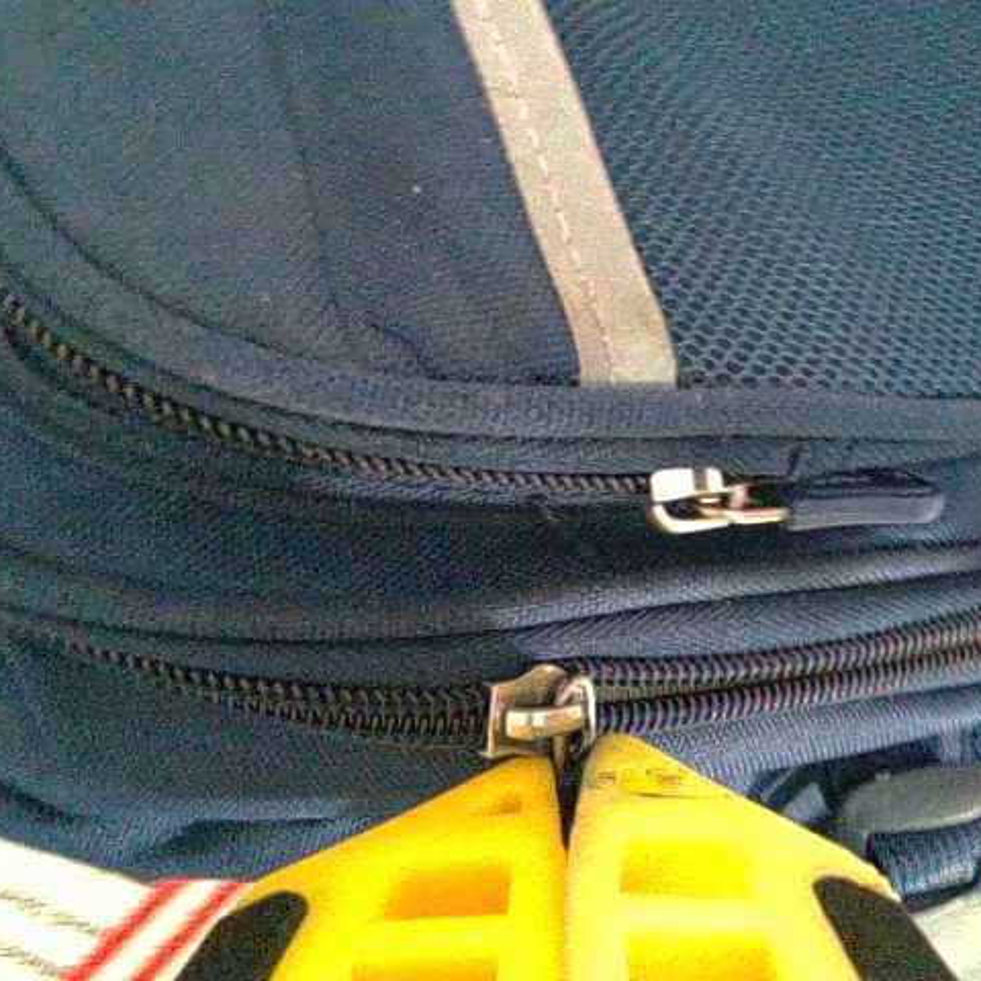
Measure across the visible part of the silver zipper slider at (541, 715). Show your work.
Physical span ≈ 1.3 cm
Edge pixels: (489, 707), (594, 723)
Apparent span = √((594 - 489)² + (723 - 707)²) = 106 px
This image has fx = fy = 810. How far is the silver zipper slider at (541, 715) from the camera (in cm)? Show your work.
Depth = focal length · physical span / apparent span = 810 · 1.3 / 106 = 9.9 cm
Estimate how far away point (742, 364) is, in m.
0.100
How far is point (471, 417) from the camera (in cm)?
9.0
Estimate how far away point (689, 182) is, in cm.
10.9
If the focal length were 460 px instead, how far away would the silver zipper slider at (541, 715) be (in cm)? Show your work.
Depth = focal length · physical span / apparent span = 460 · 1.3 / 106 = 5.6 cm
